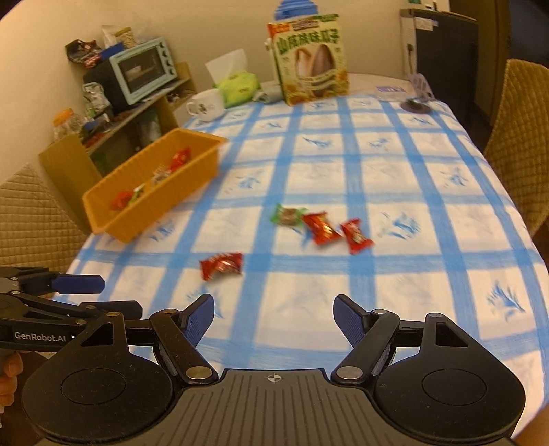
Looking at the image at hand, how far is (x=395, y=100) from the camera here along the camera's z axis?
0.566m

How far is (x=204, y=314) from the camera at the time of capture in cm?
10.9

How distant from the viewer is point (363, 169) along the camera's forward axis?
1.269 ft

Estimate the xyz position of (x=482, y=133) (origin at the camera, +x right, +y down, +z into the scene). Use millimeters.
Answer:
(929, -463, 787)

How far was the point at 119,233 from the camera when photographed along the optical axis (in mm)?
356

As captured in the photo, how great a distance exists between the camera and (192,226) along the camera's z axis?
0.378 meters

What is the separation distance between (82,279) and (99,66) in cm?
126.4

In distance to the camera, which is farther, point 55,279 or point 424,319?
point 424,319

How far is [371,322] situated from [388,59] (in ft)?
4.596

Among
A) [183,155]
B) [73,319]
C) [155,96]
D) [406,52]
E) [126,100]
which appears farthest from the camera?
[155,96]

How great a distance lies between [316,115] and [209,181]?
0.314 m

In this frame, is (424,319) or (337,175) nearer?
(424,319)

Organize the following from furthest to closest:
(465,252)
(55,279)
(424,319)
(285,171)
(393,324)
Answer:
1. (285,171)
2. (465,252)
3. (424,319)
4. (55,279)
5. (393,324)

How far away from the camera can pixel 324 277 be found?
0.901 feet

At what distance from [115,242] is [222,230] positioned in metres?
0.219

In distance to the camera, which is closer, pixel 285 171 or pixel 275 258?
pixel 275 258

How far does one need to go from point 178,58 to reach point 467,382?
1702 millimetres

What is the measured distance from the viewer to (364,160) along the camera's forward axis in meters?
0.404

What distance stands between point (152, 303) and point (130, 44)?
1.358 metres

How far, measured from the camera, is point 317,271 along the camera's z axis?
28.1 cm

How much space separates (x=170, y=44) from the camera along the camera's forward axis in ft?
3.629

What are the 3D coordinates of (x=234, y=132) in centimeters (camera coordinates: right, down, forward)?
(-9.5, -25.4, 58.1)

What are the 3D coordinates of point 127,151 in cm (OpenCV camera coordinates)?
(-87.8, -51.6, 130.4)
